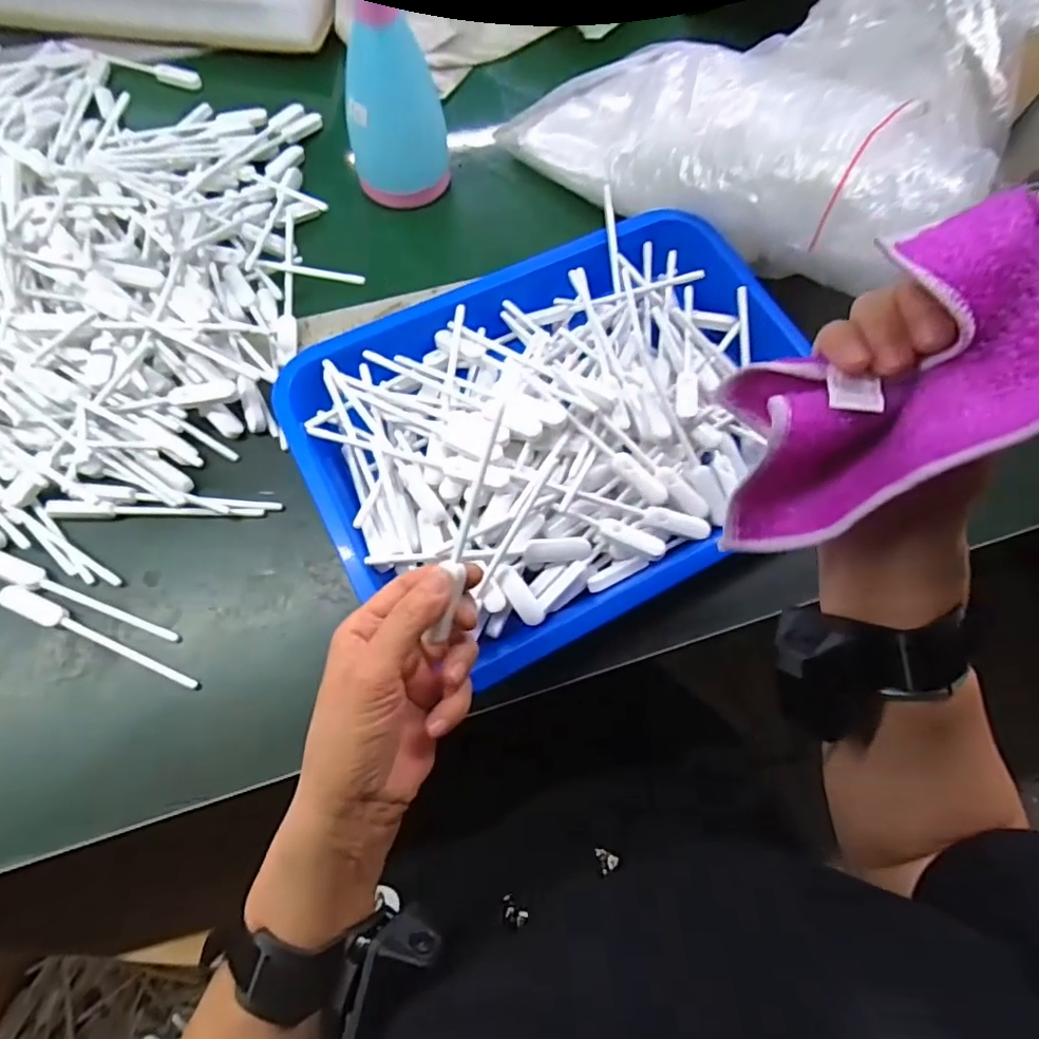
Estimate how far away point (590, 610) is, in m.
0.408
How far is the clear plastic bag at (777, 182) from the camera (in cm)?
48.0
